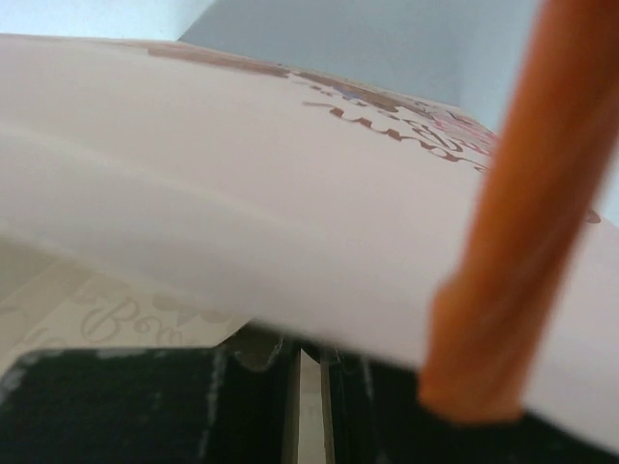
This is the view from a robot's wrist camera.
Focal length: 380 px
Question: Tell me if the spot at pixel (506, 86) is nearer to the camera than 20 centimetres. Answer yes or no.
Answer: No

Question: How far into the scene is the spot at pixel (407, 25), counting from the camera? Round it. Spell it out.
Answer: Twenty-four centimetres

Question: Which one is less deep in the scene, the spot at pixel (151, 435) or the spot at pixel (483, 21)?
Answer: The spot at pixel (151, 435)

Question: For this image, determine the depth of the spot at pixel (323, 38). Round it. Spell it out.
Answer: Twenty-five centimetres

